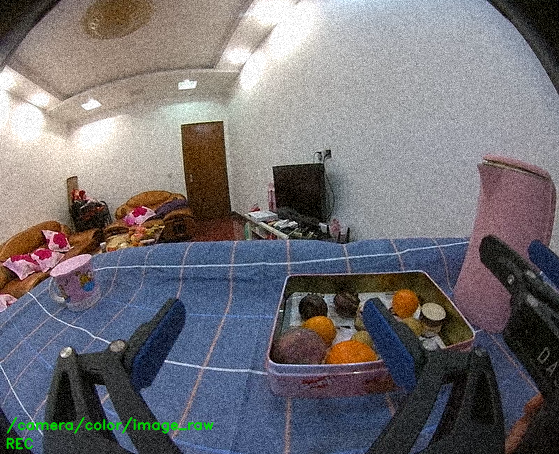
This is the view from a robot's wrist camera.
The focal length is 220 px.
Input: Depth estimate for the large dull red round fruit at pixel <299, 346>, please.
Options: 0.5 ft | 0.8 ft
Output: 0.5 ft
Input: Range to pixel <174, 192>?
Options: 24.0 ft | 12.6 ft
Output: 12.6 ft
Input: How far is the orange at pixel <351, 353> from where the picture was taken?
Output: 0.5 ft
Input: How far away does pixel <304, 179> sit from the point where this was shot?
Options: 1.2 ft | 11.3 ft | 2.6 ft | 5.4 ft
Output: 5.4 ft
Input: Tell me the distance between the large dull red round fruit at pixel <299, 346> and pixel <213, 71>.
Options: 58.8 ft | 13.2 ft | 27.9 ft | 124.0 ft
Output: 13.2 ft
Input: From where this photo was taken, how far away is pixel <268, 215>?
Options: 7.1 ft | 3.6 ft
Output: 7.1 ft
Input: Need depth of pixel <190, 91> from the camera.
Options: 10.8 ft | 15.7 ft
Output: 10.8 ft
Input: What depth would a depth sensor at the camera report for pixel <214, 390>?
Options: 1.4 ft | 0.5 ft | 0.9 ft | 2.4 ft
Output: 0.5 ft
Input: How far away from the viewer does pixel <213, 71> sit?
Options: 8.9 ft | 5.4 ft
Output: 8.9 ft
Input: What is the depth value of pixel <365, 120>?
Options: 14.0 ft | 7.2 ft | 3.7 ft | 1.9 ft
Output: 3.7 ft
